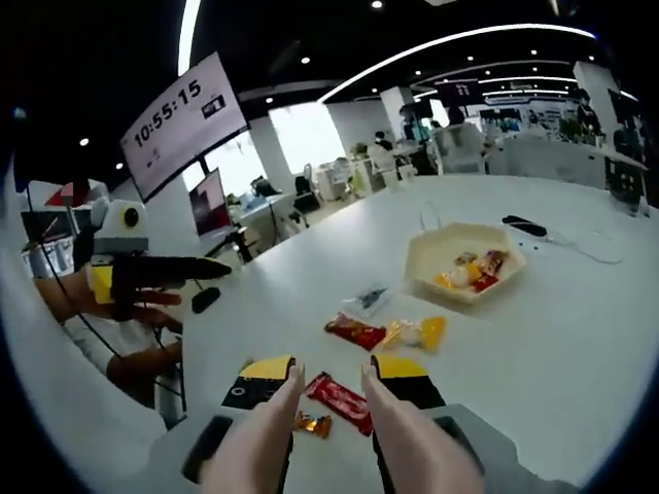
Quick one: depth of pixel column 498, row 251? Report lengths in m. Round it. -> I'd estimate 0.29 m.
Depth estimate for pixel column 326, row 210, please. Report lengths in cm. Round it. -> I'd say 425 cm.
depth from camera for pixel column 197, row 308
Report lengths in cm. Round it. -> 49 cm or so.
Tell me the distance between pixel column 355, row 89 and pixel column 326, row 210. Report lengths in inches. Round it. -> Roughly 150 in.
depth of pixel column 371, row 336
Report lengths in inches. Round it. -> It's roughly 10 in from the lens.
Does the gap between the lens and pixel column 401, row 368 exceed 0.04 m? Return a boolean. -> True
